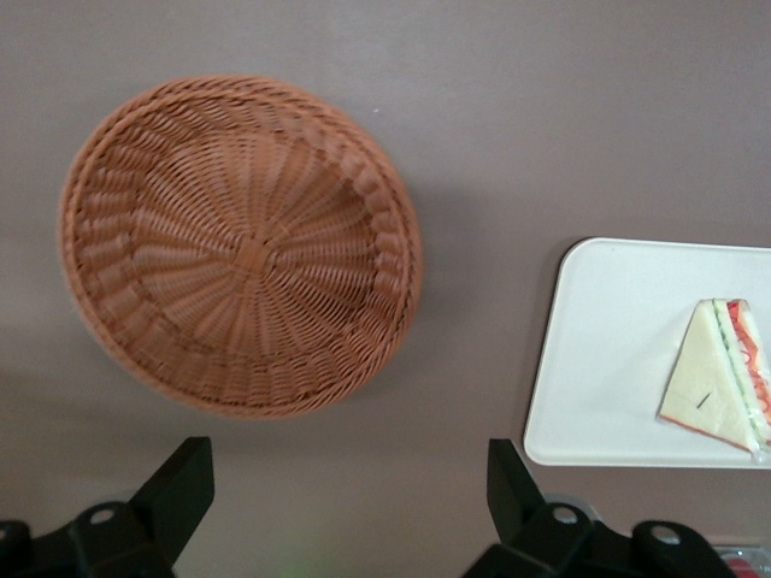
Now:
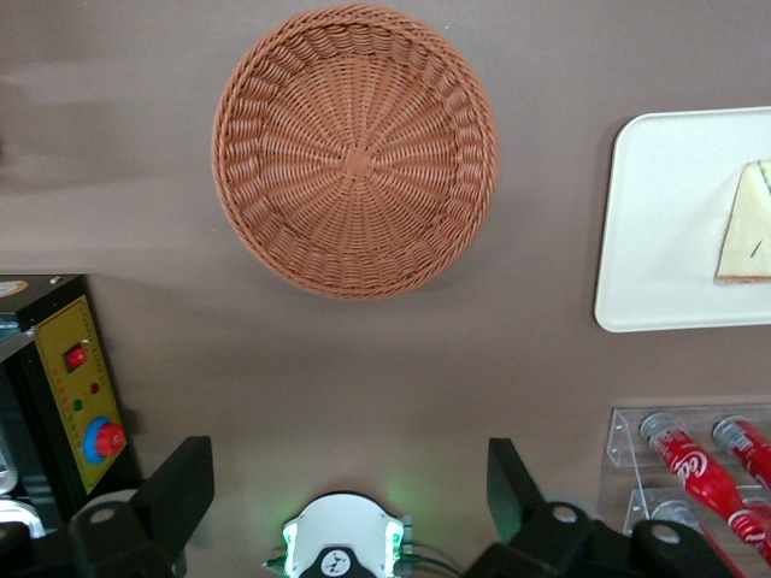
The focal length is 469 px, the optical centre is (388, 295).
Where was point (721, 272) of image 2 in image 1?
[663, 411]
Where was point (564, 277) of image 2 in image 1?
[493, 401]
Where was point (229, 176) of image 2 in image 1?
[82, 259]
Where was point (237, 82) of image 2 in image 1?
[94, 151]
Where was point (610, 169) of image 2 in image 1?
[553, 290]
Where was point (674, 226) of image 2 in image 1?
[618, 358]
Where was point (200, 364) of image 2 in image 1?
[47, 461]
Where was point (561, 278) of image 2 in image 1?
[490, 402]
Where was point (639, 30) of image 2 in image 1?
[597, 145]
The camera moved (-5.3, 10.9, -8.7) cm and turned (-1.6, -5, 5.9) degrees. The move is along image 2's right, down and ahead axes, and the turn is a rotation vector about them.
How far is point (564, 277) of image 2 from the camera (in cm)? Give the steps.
Match in image 1: (493, 401)
Lens distortion: small
Without the rotation = (493, 401) rotated by (1.6, 5, -5.9) degrees = (546, 376)
Disparity in y = 376 - 277 = 99 px
Pixels from centre = 376 - 295 = 81 px
Depth = (focal length * move down - pixels from centre * move ahead) / disparity = (469 * 10.9 - 81 * (-8.7)) / 99 = (5112.1 - (-704.7)) / 99 = 5816.8 / 99 = 58.8 cm
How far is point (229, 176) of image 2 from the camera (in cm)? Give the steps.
Match in image 1: (82, 259)
Lens distortion: small
Without the rotation = (82, 259) rotated by (1.6, 5, -5.9) degrees = (134, 276)
Disparity in y = 276 - 176 = 100 px
Pixels from centre = 276 - 295 = -19 px
Depth = (focal length * move down - pixels from centre * move ahead) / disparity = (469 * 10.9 - (-19) * (-8.7)) / 100 = (5112.1 - 165.3) / 100 = 4946.8 / 100 = 49.5 cm
